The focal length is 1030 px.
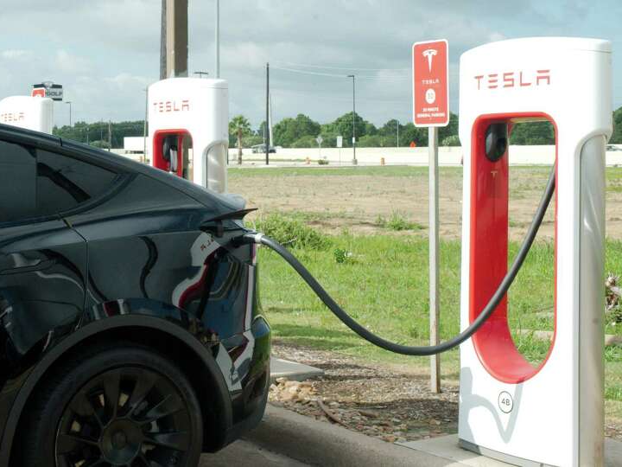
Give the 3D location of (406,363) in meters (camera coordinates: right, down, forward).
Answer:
(0.73, 0.99, 7.87)

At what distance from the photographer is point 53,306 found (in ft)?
12.7

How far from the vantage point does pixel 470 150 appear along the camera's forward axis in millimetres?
5007

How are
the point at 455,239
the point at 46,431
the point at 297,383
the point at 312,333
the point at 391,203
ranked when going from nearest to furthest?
1. the point at 46,431
2. the point at 297,383
3. the point at 312,333
4. the point at 455,239
5. the point at 391,203

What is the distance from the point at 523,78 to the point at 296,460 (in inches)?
88.9

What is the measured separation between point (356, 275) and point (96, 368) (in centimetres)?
930

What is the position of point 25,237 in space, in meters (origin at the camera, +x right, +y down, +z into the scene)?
(-1.10, 0.01, 3.94)

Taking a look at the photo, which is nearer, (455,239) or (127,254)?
(127,254)

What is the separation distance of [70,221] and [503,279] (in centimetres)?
211

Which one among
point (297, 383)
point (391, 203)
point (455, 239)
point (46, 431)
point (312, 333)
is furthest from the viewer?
point (391, 203)

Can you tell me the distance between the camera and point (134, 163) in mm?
4381

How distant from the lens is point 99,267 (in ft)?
13.2

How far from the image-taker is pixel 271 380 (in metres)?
6.65

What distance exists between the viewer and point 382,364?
7.70m

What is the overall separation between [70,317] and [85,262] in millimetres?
232

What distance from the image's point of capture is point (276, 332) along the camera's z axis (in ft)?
29.8

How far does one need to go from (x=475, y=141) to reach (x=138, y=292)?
1.86 metres

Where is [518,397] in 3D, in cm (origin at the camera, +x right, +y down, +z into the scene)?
(96, 76, 477)

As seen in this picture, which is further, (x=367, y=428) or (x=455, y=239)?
(x=455, y=239)

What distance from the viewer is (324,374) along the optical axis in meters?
7.07

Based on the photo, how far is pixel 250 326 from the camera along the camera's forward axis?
14.8 feet

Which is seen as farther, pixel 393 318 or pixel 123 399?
pixel 393 318

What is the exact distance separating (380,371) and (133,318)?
356 centimetres
